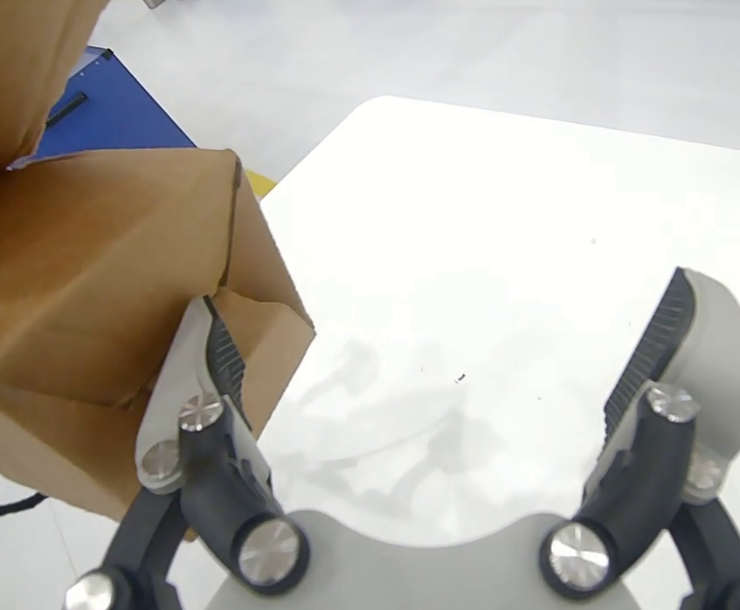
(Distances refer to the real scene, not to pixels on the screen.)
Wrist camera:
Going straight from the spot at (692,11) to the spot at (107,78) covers 225 centimetres.
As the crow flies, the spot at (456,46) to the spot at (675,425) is 249 centimetres.
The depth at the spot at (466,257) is 48 centimetres.
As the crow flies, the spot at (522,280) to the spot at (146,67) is 488 centimetres.
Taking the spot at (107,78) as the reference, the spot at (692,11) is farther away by 32 centimetres.
